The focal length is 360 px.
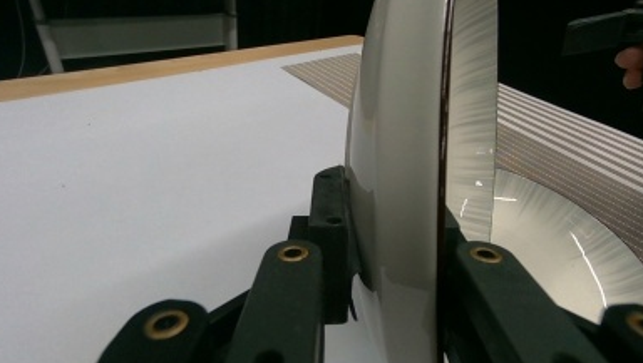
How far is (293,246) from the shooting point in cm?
7.6

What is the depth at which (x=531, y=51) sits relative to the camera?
33.52 inches

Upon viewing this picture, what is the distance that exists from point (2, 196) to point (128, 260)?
0.11m

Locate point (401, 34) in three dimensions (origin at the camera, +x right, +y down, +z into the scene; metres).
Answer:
(0.016, -0.029, 0.070)

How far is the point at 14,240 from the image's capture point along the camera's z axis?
227 mm

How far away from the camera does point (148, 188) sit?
0.919 feet

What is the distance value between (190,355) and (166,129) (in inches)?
12.94

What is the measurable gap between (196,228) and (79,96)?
237 mm

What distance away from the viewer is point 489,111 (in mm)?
206

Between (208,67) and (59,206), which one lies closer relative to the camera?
(59,206)

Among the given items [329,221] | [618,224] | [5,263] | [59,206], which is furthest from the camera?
[618,224]

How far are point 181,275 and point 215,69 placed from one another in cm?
32.9

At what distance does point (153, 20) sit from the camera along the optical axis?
1.56 metres

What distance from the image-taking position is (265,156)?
33.2cm

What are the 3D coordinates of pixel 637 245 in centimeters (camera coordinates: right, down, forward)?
(26.6, 5.4, 29.6)

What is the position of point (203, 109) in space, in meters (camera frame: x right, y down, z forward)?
(-0.124, -0.076, 0.386)

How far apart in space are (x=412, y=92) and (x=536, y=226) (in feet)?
0.83

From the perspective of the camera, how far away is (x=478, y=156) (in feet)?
0.69

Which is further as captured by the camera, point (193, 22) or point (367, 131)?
point (193, 22)

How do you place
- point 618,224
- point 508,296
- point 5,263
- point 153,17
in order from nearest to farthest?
1. point 508,296
2. point 5,263
3. point 618,224
4. point 153,17

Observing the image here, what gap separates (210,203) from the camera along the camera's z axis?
0.903 ft

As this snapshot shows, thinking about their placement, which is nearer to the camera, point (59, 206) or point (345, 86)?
point (59, 206)

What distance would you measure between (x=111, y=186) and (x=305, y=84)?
26.7 centimetres
